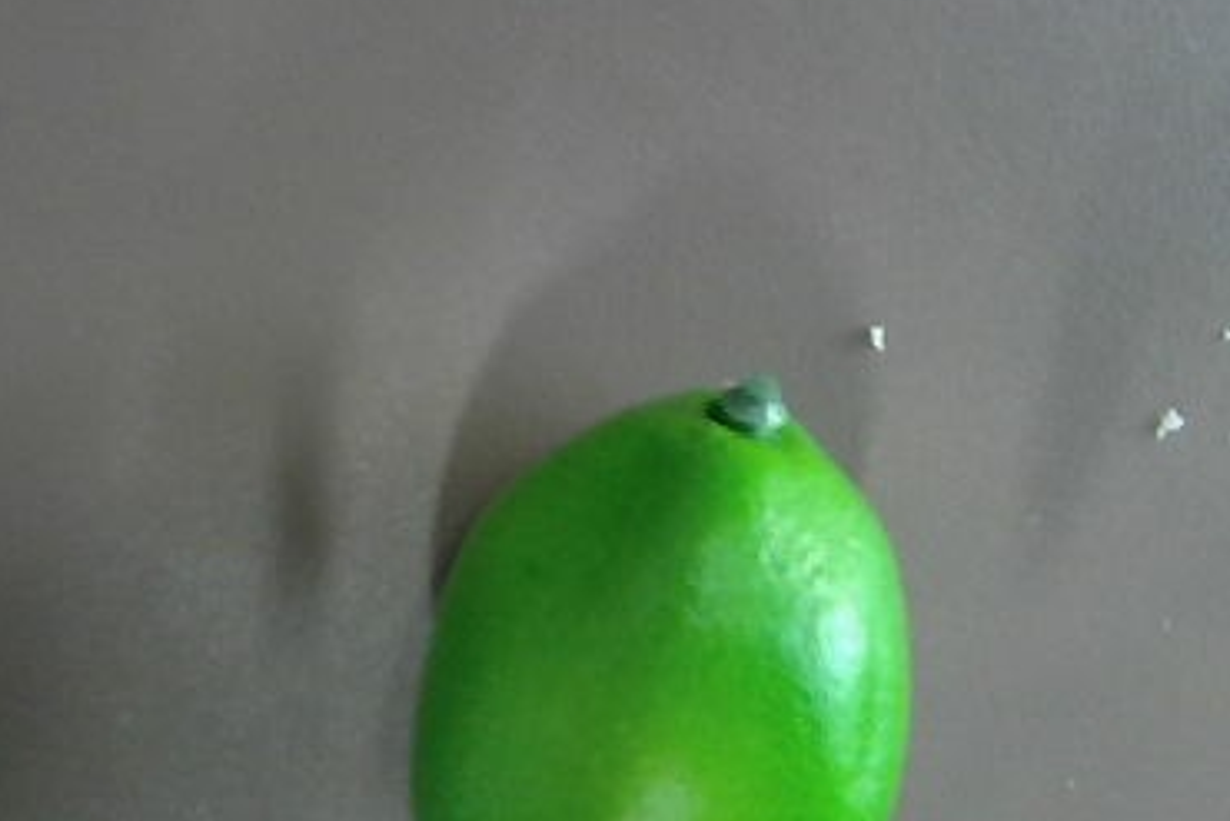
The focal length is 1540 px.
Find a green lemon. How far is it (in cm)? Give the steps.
Pixel: (659, 732)
Edges: (420, 704), (905, 704)
Size in pixels = 905 - 420 = 485 px
True size ≈ 5.2 cm
Distance from the camera = focal length · true size / size in pixels = 1540 · 5.2 / 485 = 16.5 cm
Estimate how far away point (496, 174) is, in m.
0.18
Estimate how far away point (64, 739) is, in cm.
19.7
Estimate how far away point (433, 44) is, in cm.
17.5
